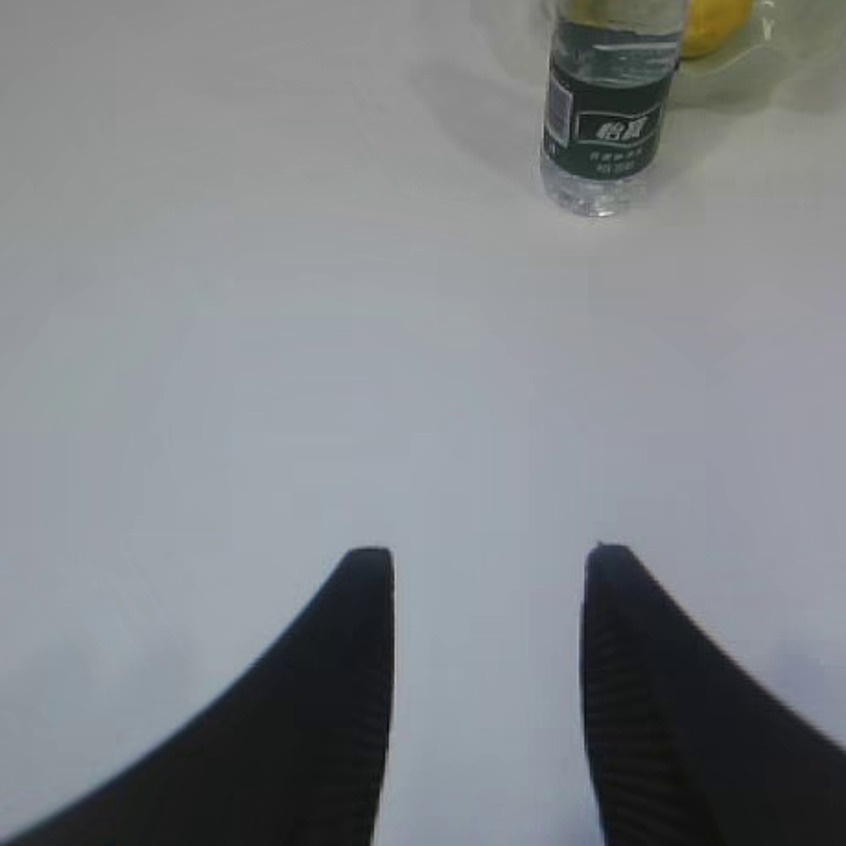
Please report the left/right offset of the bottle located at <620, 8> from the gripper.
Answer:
59mm to the right.
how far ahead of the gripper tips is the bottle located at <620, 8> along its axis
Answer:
Approx. 317mm.
